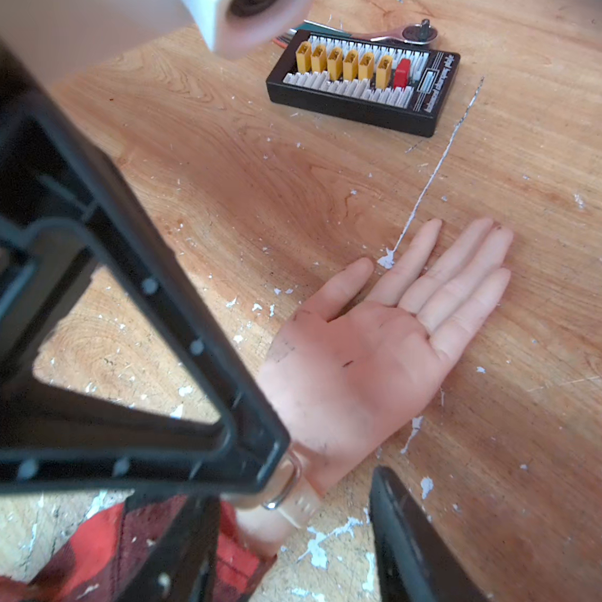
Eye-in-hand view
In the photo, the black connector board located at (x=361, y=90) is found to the right of the gripper.
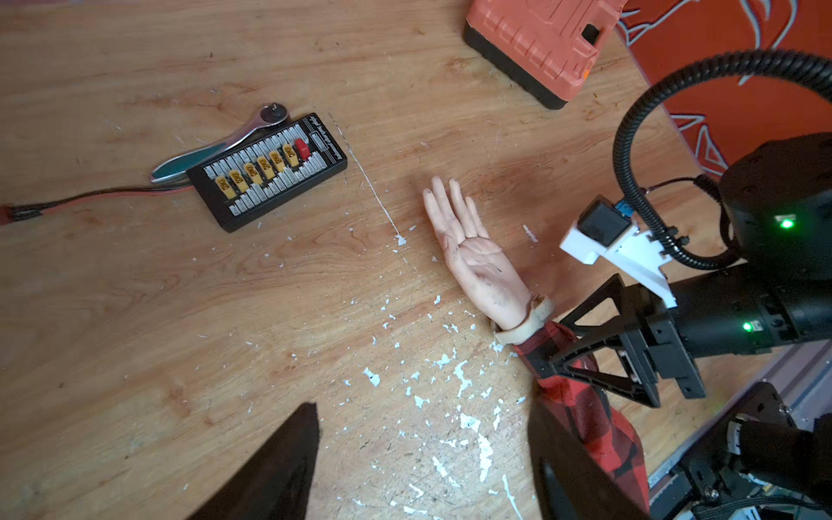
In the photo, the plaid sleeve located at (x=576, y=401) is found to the right of the gripper.
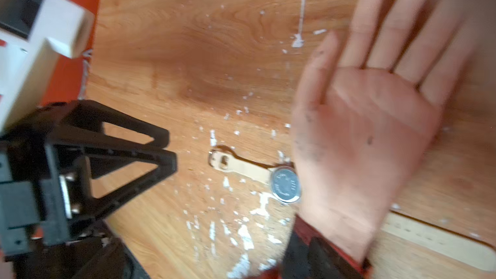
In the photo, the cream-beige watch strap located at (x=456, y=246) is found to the right of the gripper.
